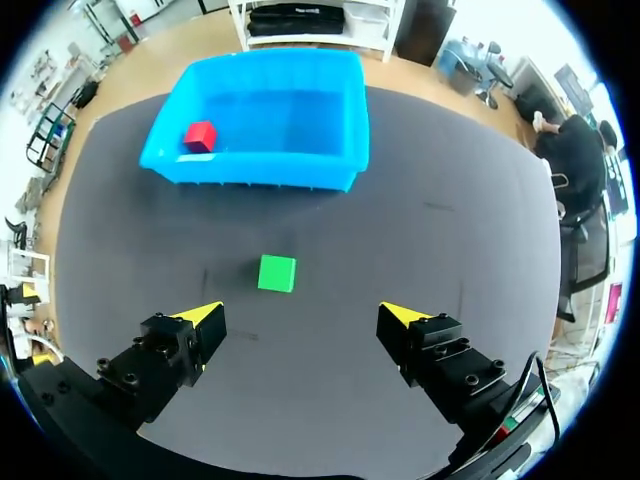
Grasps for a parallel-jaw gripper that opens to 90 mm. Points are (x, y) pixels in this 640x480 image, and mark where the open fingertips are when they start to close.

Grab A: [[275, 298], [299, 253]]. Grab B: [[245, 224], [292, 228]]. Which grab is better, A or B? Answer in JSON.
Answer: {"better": "A", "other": "misses"}

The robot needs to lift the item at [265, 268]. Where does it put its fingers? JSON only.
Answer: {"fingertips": [[254, 269], [305, 277]]}

